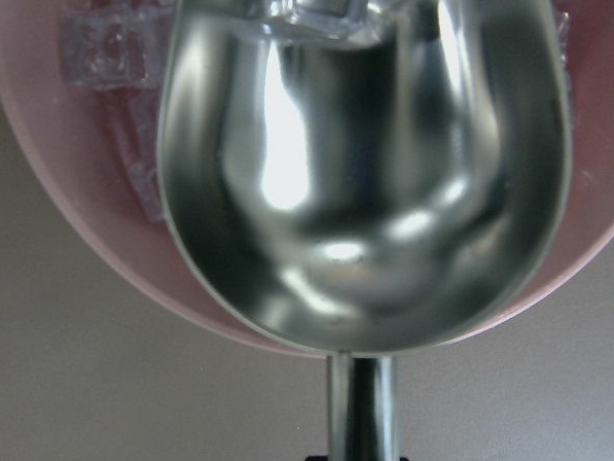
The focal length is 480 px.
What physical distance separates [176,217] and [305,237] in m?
0.035

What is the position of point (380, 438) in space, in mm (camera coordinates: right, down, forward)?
(17, 48, 110)

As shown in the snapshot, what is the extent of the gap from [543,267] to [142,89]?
143mm

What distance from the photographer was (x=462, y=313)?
4.60 inches

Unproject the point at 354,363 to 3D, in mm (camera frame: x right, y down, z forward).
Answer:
(11, 31, 110)

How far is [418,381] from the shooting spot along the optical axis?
26.6 cm

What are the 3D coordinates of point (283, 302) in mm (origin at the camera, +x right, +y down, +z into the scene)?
(-6, 18, 121)

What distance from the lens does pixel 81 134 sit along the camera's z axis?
15.0 centimetres

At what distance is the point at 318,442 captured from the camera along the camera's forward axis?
272 millimetres

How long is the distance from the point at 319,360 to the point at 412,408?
0.204ft

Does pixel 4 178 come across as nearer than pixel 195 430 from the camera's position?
Yes

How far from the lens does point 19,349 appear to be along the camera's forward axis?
247 mm

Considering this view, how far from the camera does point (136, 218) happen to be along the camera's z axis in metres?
0.156

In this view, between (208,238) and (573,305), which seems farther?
(573,305)

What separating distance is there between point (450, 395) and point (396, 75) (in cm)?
19.8

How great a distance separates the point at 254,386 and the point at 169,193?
16.6cm

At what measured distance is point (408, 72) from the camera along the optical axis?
141 millimetres

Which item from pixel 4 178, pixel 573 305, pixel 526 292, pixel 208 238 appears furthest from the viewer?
pixel 573 305

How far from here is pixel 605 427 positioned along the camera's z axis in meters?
0.282

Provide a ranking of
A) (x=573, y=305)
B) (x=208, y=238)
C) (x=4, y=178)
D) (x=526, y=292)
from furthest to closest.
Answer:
(x=573, y=305)
(x=4, y=178)
(x=526, y=292)
(x=208, y=238)

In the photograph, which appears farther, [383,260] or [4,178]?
[4,178]

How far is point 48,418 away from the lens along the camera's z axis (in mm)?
258

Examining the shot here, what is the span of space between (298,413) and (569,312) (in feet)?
0.525
